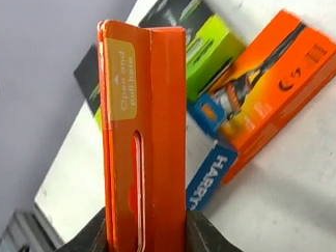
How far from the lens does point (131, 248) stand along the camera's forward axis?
0.11 m

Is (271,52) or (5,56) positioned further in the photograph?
(5,56)

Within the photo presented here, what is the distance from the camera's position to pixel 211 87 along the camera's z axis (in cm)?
48.1

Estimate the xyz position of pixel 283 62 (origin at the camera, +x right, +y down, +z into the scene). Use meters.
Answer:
(0.115, -0.062, 0.419)

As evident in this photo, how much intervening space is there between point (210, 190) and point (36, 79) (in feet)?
1.58

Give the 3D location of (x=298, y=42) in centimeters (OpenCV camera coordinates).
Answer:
(12.9, -8.2, 41.6)

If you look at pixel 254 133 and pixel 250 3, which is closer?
pixel 254 133

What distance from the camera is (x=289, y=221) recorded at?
1.199 feet

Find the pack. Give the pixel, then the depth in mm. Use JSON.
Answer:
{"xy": [144, 161], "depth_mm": 119}

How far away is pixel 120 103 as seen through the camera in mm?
108

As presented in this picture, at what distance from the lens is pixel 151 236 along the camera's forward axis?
124 mm

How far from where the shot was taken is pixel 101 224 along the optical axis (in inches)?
4.68

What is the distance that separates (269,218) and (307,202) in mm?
39

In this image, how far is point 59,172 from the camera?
73.0 centimetres

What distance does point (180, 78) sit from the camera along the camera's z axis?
12.6 centimetres

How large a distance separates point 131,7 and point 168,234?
0.76m

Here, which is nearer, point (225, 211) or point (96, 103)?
point (225, 211)

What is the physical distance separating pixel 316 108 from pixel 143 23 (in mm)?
304
